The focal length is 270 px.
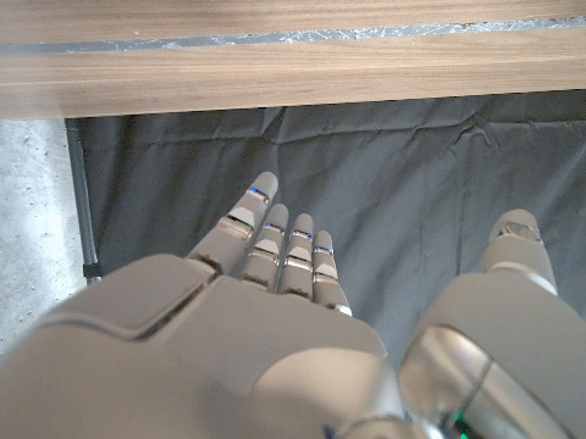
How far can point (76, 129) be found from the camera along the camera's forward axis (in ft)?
1.799

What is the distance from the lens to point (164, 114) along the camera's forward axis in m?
0.521

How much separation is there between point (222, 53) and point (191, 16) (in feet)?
0.204

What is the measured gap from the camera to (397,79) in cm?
37.8

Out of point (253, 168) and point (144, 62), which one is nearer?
point (144, 62)

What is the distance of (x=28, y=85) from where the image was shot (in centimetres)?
35.6

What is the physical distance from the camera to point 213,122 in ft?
1.703

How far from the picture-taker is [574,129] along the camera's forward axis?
508mm

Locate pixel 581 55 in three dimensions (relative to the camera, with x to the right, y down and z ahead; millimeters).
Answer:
(365, -193, 302)

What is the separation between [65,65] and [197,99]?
162 mm

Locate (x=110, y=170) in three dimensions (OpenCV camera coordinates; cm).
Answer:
(-32.1, -8.1, 54.2)

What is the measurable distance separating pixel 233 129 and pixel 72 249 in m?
0.395

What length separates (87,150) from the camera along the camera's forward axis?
0.538 metres

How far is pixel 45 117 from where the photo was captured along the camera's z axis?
1.680 feet

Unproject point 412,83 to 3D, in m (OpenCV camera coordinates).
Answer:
(0.183, -0.192, 0.399)

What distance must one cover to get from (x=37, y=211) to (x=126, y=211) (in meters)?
0.154

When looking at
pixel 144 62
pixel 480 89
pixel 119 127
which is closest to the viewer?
pixel 144 62

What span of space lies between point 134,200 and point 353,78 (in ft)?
1.440

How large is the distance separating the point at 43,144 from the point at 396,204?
0.688 m

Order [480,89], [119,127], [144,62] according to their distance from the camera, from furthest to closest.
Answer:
[119,127] → [480,89] → [144,62]

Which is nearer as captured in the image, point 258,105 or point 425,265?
point 258,105

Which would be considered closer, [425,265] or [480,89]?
[480,89]

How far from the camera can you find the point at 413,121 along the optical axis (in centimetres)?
51.1
